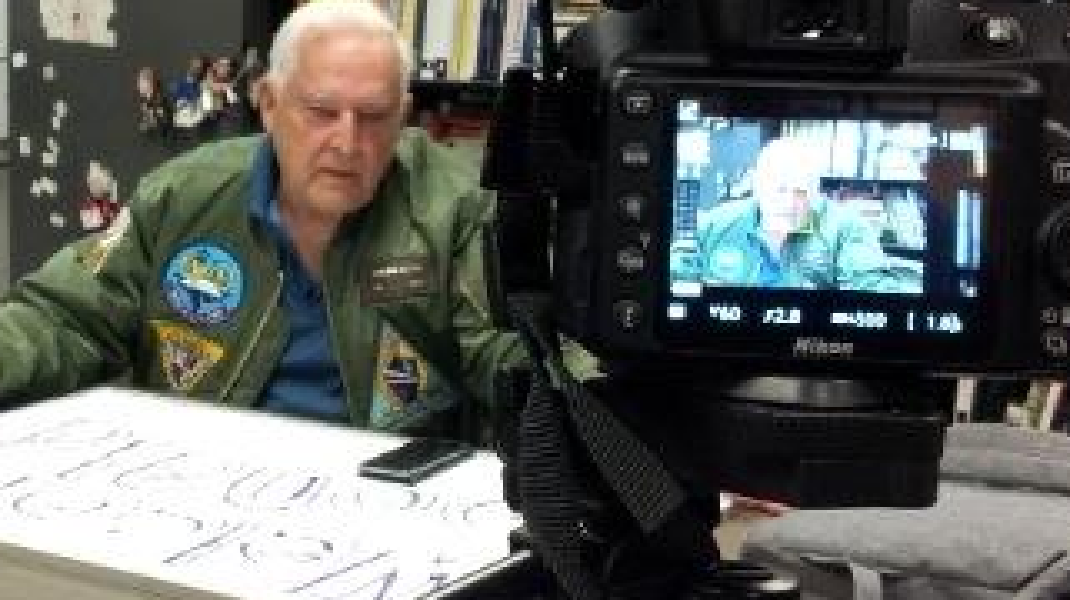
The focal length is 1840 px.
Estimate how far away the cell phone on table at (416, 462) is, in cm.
193.5
